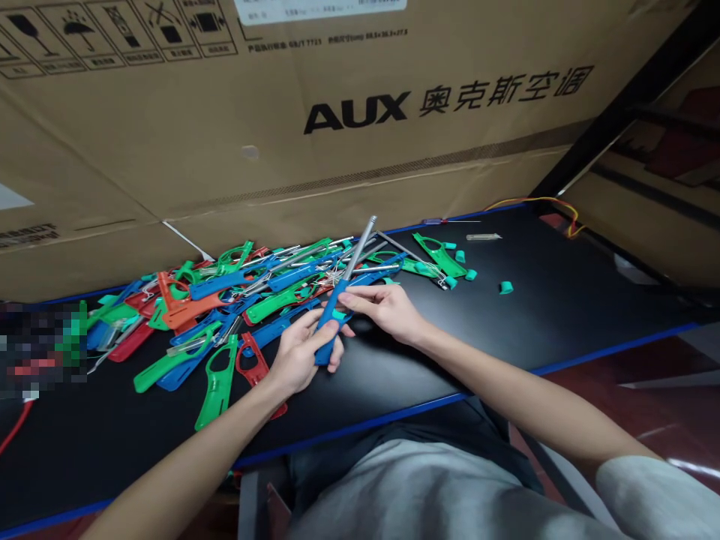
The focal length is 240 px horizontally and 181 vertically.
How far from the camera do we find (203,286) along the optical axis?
361mm

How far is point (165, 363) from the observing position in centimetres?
32.5

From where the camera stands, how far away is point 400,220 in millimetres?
517

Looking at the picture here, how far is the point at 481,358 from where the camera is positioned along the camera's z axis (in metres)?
0.277

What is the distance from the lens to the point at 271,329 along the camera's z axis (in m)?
0.369

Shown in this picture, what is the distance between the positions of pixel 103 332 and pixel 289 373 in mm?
354

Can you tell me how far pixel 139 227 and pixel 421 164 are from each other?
452 mm

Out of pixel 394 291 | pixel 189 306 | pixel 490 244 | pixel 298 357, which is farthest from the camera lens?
pixel 490 244

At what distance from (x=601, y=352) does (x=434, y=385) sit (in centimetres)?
24.4

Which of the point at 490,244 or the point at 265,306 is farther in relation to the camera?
the point at 490,244

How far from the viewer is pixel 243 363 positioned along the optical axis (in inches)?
13.65

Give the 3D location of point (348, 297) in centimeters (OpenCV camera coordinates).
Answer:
(-1.5, 4.6, 29.7)

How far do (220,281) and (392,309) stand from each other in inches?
10.97

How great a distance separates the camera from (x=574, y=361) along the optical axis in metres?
0.345

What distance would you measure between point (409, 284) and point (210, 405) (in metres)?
0.376

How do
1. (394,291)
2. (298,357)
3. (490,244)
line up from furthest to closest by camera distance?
(490,244) → (394,291) → (298,357)

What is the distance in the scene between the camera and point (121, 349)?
0.359 metres

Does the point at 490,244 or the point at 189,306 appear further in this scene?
the point at 490,244

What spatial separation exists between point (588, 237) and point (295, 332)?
0.617 m

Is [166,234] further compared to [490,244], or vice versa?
[490,244]

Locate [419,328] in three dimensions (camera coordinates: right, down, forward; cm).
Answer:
(6.9, 9.0, 28.2)

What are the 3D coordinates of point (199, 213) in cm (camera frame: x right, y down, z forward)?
(-24.0, -11.2, 34.8)

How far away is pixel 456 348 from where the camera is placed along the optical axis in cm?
27.9
